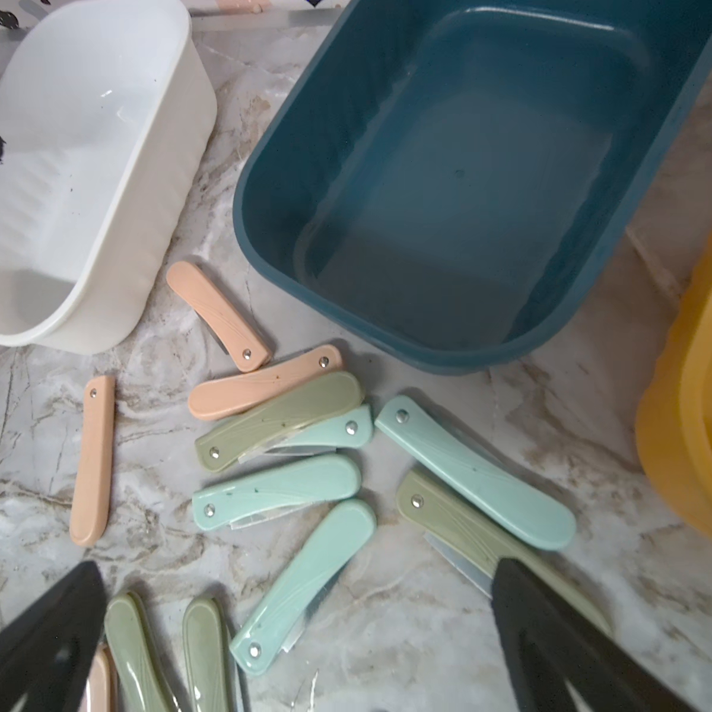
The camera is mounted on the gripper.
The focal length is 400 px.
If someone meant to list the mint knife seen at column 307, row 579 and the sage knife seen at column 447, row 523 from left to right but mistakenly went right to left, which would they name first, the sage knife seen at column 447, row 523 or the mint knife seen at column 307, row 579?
The sage knife

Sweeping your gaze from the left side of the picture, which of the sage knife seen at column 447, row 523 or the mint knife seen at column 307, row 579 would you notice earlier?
The mint knife

